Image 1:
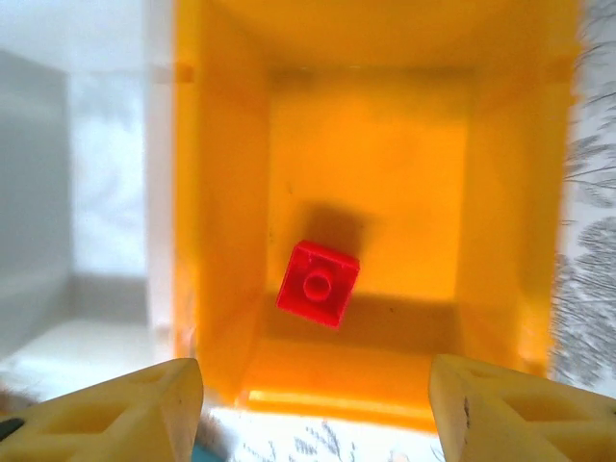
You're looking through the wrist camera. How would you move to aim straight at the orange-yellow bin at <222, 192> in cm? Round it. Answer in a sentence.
Translate 3 cm to the left and 2 cm up.
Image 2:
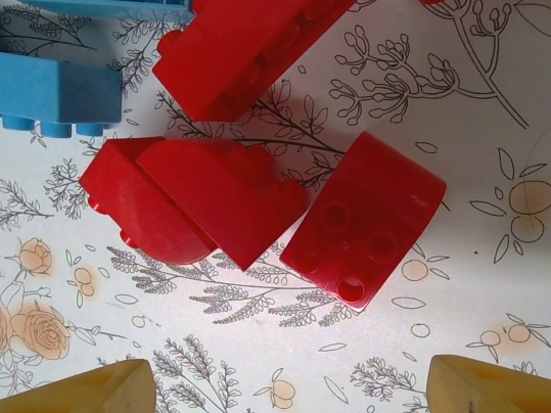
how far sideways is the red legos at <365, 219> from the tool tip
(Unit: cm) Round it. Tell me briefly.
Looks like 2 cm to the right.
